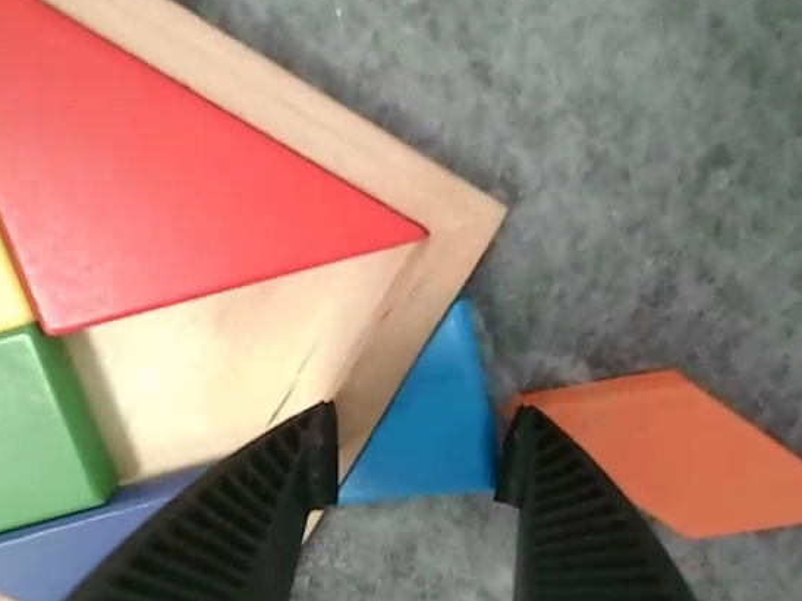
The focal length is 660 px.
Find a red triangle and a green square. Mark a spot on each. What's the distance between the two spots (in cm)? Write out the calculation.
Red triangle: at (141, 200), depth ≈ 11.2 cm
Green square: at (5, 452), depth ≈ 12.1 cm
Difference in the image plane ≈ 5.2 cm
Depth difference = 12.1 − 11.2 = 0.9 cm
Straight-line distance = √(difference in the image plane² + depth difference²) = √(5.2² + 0.9²) = 5.3 cm
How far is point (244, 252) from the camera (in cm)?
11.4
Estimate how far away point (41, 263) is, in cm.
11.3
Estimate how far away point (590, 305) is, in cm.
12.7
